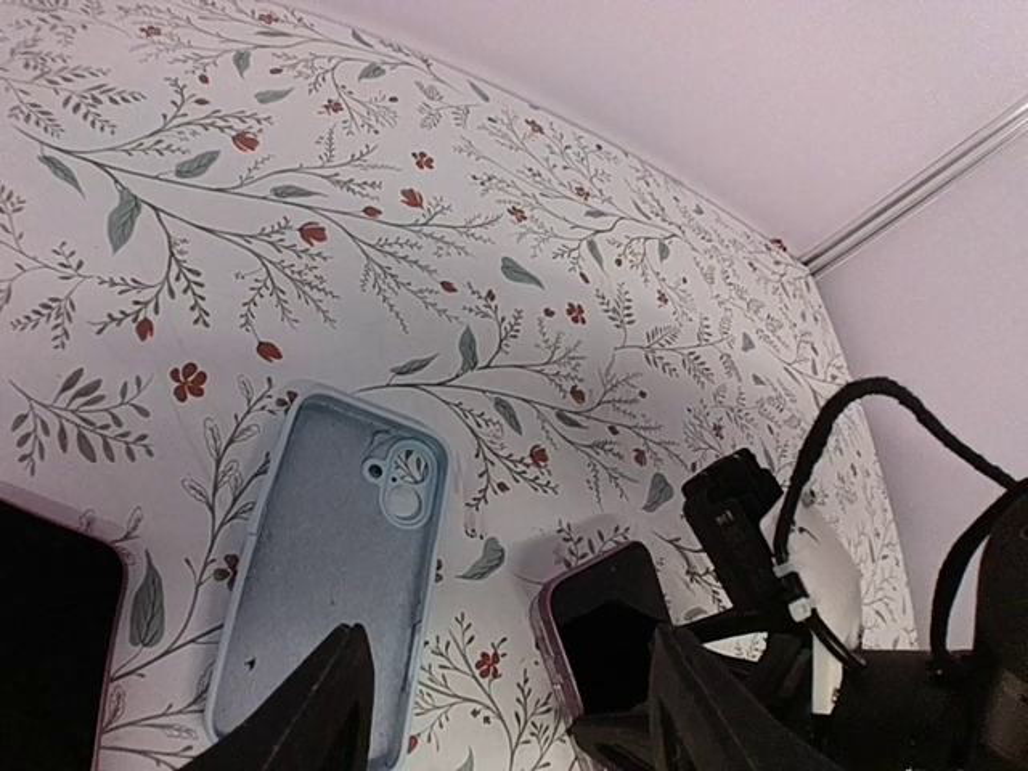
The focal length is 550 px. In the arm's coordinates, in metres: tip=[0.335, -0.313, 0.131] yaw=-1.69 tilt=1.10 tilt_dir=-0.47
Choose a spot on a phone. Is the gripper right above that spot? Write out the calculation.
Phone: pixel (598, 614)
Where the gripper would land: (329, 656)
Offset right in the picture ≈ 0.110 m
Offset up in the picture ≈ 0.023 m
Picture right, in the arm's axes = (cos(yaw), sin(yaw)) = (cos(-1.69), sin(-1.69)) = (-0.119, -0.993)
Picture up, in the arm's axes = (-sin(yaw), cos(yaw)) = (0.993, -0.119)
Move = offset right × picture right + offset up × picture up = 0.110 × (-0.119, -0.993) + 0.023 × (0.993, -0.119) = (0.010, -0.112) m
New position = tip + move = (0.335, -0.313) + (0.010, -0.112) = (0.345, -0.425) m
Length of the move = √(0.010² + (-0.112)²) = 0.112 m
Lined up (within 0.02 m)? 0.112 ≥ 0.02, so no
